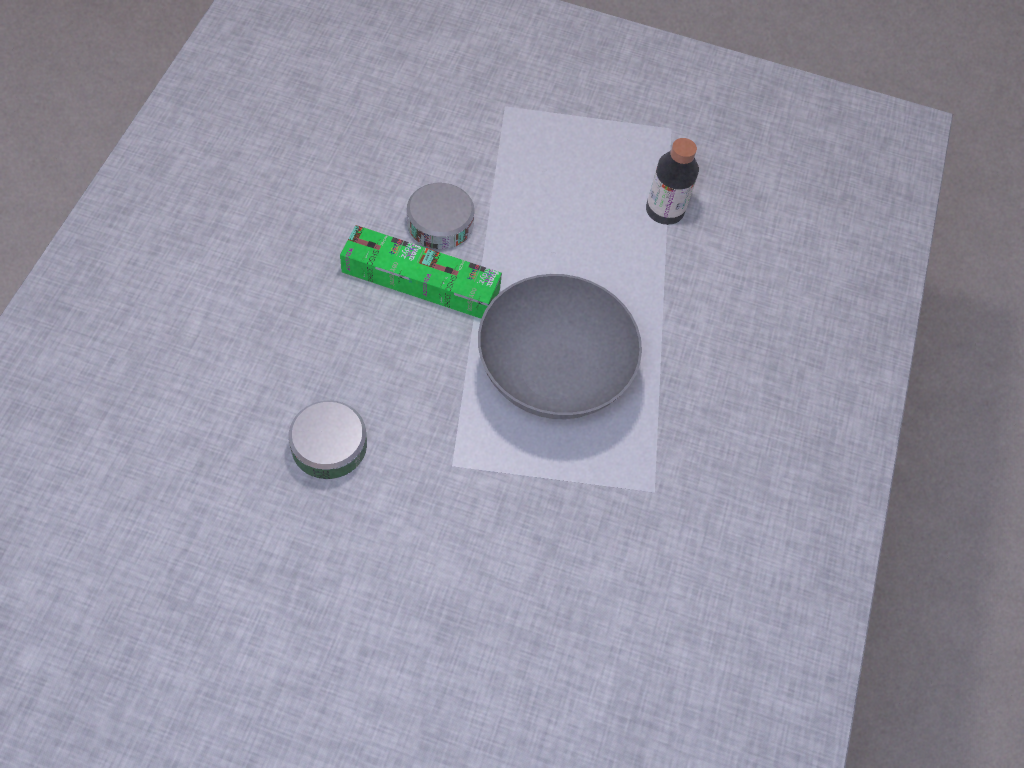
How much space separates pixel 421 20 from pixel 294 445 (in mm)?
710

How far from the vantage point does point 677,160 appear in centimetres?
135.0

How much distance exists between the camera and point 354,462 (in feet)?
4.00

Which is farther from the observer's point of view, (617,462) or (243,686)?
(617,462)

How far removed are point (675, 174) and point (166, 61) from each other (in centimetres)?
162.6

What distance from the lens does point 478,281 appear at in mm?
1327

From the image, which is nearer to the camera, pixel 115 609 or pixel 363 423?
pixel 115 609

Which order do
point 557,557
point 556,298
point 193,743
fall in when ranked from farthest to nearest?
point 556,298 → point 557,557 → point 193,743

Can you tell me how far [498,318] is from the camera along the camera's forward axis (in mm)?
1298

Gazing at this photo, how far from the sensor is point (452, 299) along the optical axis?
1331 millimetres

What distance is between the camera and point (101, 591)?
1.15 m

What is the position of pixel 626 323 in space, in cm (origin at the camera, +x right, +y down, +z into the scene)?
(13.4, -7.1, 129.1)

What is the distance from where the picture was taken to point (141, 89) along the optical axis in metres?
2.50

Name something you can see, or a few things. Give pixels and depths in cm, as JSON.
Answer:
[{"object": "bowl", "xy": [559, 345], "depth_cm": 133.2}]

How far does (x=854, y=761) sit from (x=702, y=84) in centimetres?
116.3

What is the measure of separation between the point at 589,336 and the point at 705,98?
1.476ft

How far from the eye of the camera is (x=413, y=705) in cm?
111.6

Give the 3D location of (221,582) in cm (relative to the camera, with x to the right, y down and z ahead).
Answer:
(-30.6, 20.9, 116.3)
